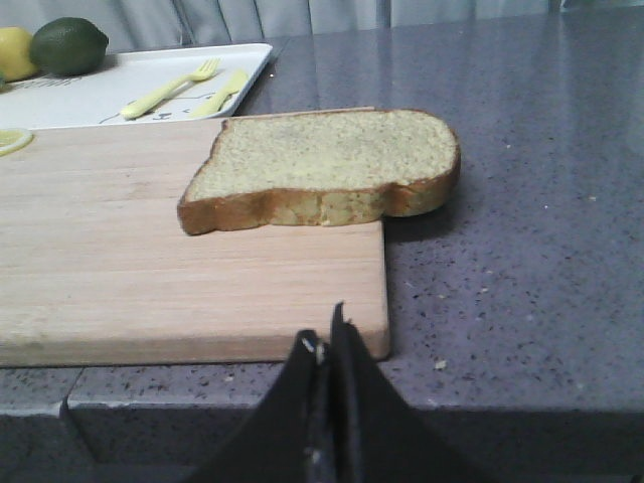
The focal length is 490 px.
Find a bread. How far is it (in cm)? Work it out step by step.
Position in the image: (329, 168)
Edge pixels: (193, 177), (458, 160)
Size in the image = √((458 - 193)² + (177 - 160)²) = 266 px
Real size ≈ 14.0 cm
Depth = focal length × real size / size in the image = 490 × 14.0 / 266 = 25.8 cm
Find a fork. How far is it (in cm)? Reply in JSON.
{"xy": [137, 108], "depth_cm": 45.8}
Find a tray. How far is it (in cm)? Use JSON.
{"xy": [45, 101], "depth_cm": 53.3}
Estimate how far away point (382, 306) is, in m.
0.19
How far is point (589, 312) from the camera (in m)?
0.20
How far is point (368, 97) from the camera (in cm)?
45.7
